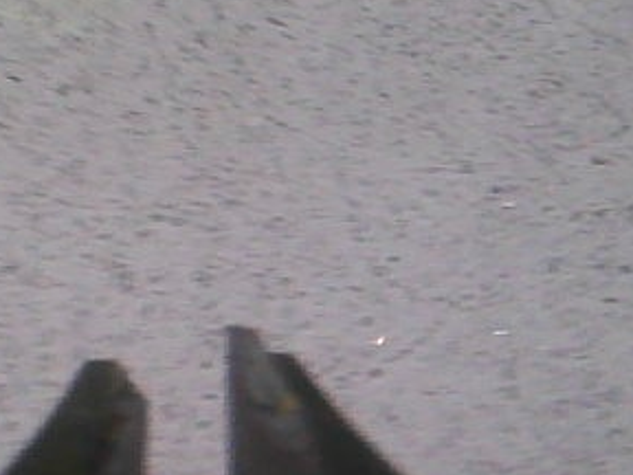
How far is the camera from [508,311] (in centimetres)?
29.0

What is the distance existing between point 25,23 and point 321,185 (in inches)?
4.05

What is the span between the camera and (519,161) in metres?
0.316

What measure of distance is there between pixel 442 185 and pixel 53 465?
22.5 cm

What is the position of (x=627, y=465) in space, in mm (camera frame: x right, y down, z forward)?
(73, 54, 272)

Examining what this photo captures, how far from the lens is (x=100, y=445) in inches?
3.83

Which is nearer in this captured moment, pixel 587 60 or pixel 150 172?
pixel 150 172

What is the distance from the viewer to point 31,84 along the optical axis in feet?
0.998

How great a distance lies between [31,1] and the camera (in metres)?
0.320

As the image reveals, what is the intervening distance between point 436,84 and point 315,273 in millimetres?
77

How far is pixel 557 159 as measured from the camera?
31.8 cm

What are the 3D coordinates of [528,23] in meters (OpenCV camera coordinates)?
(0.065, -0.067, 0.344)

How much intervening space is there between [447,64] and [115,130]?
103 millimetres

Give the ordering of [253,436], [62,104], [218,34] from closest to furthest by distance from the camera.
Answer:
[253,436], [62,104], [218,34]

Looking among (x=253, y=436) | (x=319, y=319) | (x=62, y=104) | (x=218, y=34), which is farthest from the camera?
(x=218, y=34)

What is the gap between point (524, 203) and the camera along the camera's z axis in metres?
0.308

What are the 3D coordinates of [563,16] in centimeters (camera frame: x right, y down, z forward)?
(7.7, -7.0, 34.8)

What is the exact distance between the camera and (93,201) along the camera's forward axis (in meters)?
0.288

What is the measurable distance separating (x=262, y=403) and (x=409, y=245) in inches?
7.47

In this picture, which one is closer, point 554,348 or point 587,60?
point 554,348

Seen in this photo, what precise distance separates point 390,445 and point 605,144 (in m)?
0.116

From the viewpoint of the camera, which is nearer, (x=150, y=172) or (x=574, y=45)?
(x=150, y=172)

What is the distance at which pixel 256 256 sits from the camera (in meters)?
0.286
